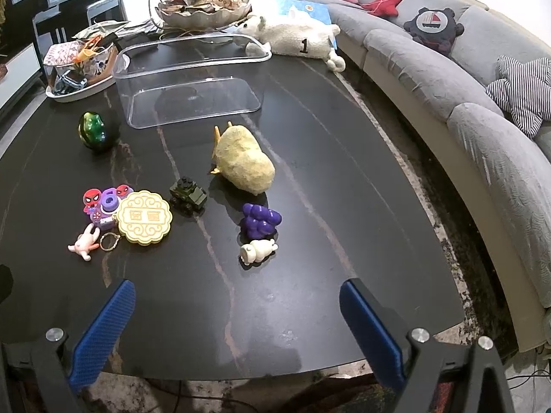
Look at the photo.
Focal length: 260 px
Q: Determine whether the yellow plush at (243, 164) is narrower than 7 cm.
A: yes
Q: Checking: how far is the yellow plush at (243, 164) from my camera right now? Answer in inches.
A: It's about 10.3 in away.
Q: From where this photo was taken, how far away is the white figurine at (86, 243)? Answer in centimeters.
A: Close to 23.6 cm.
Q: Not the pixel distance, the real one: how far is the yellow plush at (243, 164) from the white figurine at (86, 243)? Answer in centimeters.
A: It's about 18.1 cm.
